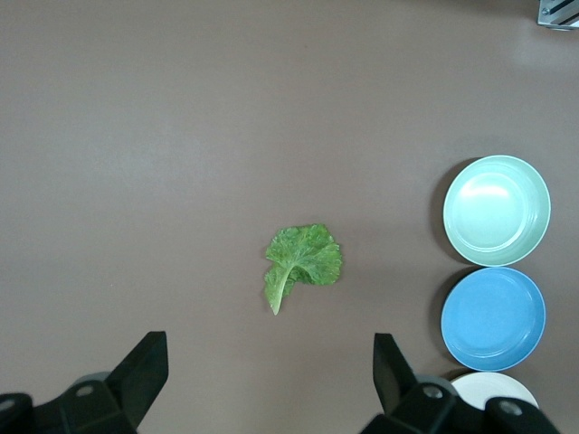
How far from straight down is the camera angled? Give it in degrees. 6
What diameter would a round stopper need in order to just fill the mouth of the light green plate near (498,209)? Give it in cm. 18.2
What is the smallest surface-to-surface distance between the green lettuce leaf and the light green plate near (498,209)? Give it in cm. 19.1
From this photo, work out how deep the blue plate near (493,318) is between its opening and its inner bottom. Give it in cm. 1.3
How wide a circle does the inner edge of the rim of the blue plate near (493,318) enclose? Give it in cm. 18.6
